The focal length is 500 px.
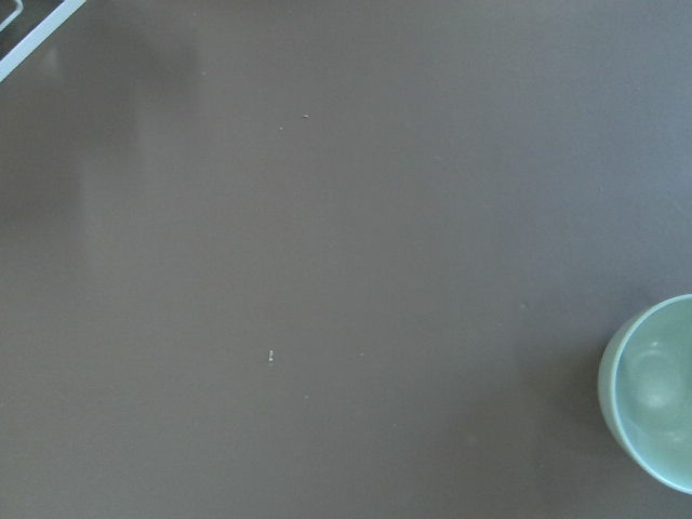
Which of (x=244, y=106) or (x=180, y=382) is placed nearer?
(x=180, y=382)

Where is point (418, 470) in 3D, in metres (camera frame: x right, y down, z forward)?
(0.053, 0.154, 0.371)

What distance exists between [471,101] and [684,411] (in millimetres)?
291

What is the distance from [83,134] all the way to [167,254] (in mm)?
115

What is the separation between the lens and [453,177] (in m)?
0.40

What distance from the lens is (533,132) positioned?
40.9 centimetres

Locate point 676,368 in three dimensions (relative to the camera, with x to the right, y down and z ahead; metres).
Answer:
(0.253, 0.081, 0.384)

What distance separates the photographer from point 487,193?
401 mm

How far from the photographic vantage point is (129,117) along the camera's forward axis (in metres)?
0.39

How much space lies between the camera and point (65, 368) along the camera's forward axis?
1.197 ft

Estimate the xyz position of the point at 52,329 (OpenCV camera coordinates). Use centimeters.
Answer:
(-21.5, 4.9, 36.8)

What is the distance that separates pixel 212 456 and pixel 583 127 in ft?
1.27

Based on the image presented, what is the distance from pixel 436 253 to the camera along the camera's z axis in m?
0.39

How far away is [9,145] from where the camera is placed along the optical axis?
383mm

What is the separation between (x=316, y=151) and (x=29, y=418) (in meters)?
0.29

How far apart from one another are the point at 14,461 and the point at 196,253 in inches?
7.61

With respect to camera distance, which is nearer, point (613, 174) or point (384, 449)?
point (384, 449)

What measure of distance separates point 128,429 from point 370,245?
0.22 meters

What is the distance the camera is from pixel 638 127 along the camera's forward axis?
41.5 centimetres

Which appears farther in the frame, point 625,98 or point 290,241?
point 625,98

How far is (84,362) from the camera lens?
14.42 inches
